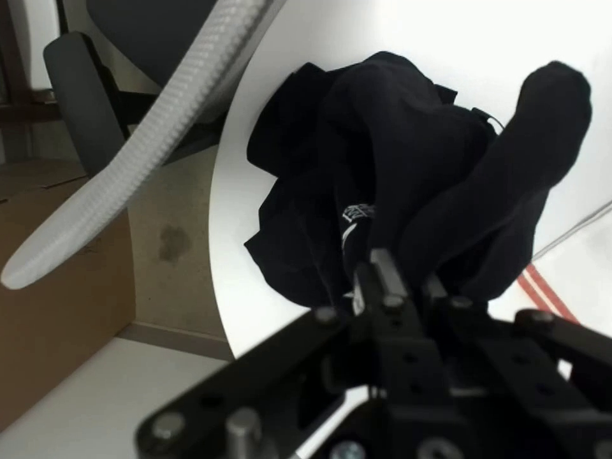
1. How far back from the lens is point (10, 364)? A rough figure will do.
Approximately 111 cm.
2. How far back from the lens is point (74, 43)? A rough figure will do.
Approximately 70 cm.
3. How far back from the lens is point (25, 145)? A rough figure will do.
Approximately 147 cm.
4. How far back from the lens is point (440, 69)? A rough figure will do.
Approximately 49 cm.
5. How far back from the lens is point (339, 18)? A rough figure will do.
Approximately 51 cm.
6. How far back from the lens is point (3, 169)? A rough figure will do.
Approximately 130 cm.
